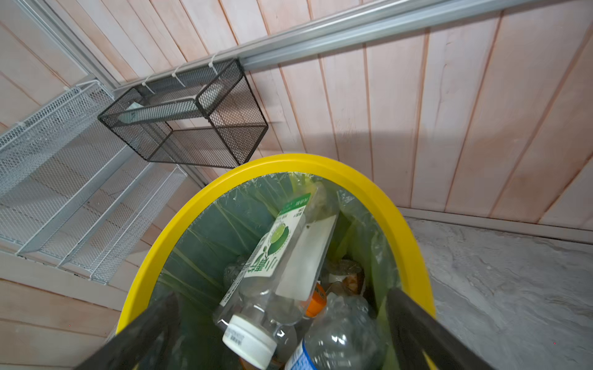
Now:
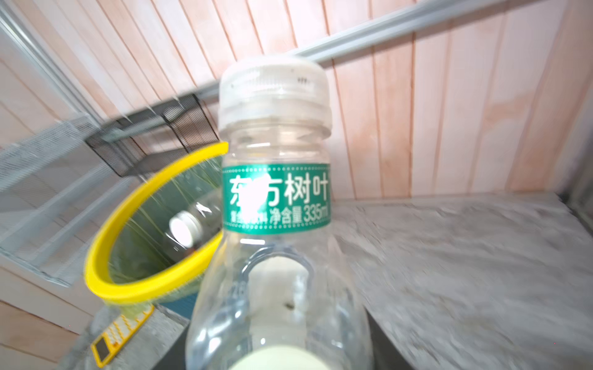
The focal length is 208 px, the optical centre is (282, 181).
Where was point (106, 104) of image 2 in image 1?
[119, 63]
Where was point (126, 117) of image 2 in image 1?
[146, 84]
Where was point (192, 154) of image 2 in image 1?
[243, 166]
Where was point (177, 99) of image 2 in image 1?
[212, 65]
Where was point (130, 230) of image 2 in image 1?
[165, 287]
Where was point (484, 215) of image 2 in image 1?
out of view
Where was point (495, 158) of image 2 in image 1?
out of view
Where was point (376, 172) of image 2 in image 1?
[495, 185]
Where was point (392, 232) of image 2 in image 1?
[514, 281]
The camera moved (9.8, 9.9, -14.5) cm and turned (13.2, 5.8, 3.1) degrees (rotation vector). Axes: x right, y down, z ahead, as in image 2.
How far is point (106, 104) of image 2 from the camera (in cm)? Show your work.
Match in image 1: (119, 63)
Lens distortion: small, but non-square pixels can throw off triangulation
Depth by eye: about 65.1 cm
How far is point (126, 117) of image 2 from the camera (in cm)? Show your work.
Match in image 1: (146, 84)
Lens distortion: small
Without the rotation = (146, 84) rotated by (-13.2, -5.8, -3.1) degrees = (122, 141)
Shift in y = 141 - 117 = 24 px
Pixels from centre = 141 - 181 = -40 px
Depth = (focal length * move down - pixels from centre * move ahead) / shift = (208 * 9.9 - (-40) * (-14.5)) / 24 = (2059.2 - 580) / 24 = 1479.2 / 24 = 61.6 cm
